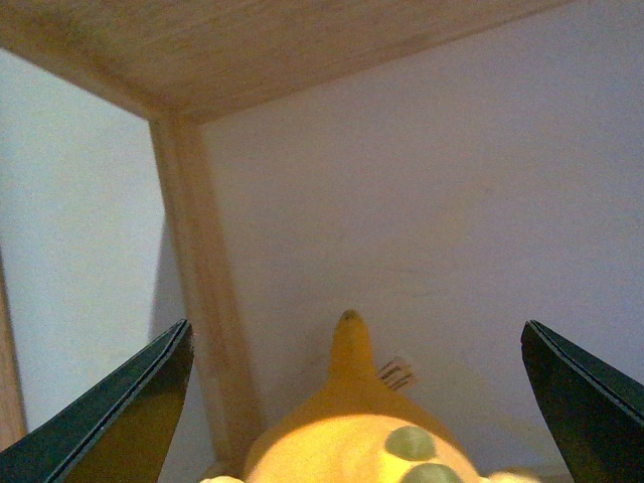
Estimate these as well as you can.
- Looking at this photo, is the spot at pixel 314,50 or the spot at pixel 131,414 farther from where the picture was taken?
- That's the spot at pixel 314,50.
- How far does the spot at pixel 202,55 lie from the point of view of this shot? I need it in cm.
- Its depth is about 23.1 cm.
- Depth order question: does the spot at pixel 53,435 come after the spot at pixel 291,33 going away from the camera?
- no
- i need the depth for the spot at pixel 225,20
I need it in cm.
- About 20.4 cm from the camera.
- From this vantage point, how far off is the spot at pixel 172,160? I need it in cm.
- I'd estimate 29.1 cm.
